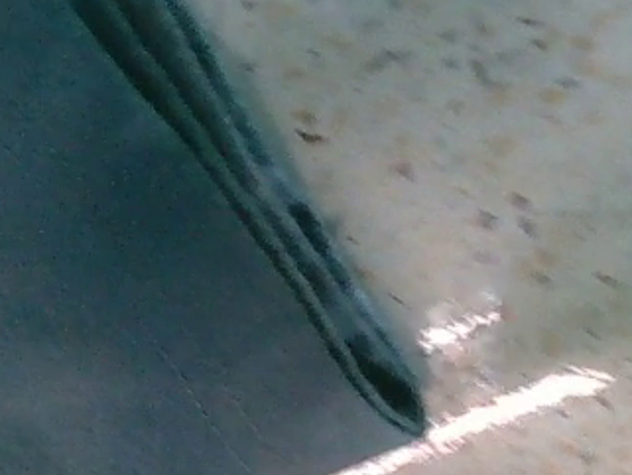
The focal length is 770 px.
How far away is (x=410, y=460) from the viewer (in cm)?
12.0

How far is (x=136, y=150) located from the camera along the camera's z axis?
0.344 feet

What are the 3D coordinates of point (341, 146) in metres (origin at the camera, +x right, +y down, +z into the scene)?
(0.003, -0.012, 0.101)

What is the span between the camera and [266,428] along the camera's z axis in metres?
0.121

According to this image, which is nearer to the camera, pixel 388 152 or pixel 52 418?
pixel 388 152

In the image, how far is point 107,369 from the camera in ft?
0.394

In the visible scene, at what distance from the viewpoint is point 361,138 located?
10.1 cm

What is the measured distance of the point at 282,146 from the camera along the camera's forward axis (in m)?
0.103

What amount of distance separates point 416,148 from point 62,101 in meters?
0.047

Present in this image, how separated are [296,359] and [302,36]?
0.046 metres

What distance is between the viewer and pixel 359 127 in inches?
3.94

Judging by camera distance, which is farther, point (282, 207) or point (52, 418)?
point (52, 418)

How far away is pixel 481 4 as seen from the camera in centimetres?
9.2

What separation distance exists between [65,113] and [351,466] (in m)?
0.069

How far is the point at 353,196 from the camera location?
0.104 meters

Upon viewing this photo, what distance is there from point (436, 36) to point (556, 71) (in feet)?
0.049

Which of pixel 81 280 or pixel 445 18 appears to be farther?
pixel 81 280

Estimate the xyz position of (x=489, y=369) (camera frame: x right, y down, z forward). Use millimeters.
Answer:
(25, 19, 111)

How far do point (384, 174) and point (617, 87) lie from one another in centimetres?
3.0

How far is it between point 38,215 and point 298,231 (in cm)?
3.8

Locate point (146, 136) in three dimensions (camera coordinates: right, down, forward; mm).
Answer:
(-23, -13, 104)
